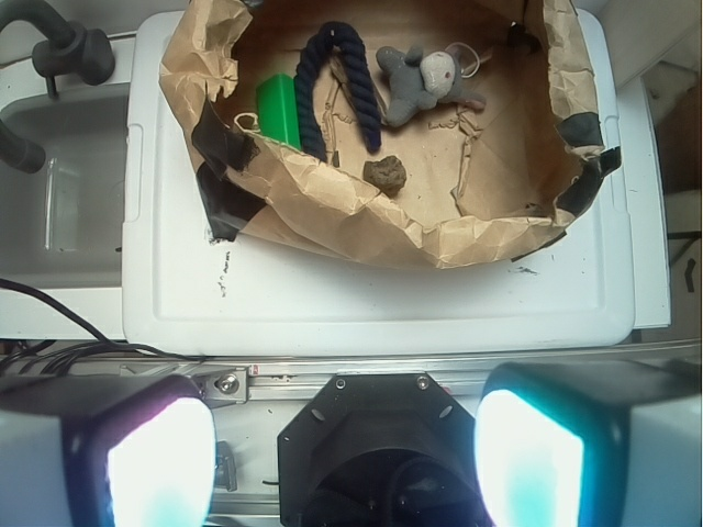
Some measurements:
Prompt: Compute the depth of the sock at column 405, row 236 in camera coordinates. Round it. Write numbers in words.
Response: Not visible.

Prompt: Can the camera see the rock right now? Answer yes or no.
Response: Yes.

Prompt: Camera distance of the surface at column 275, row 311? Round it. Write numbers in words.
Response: Twenty-eight centimetres.

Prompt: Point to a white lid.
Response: column 374, row 302

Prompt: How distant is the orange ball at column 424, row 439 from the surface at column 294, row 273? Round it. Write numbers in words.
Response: Not in frame.

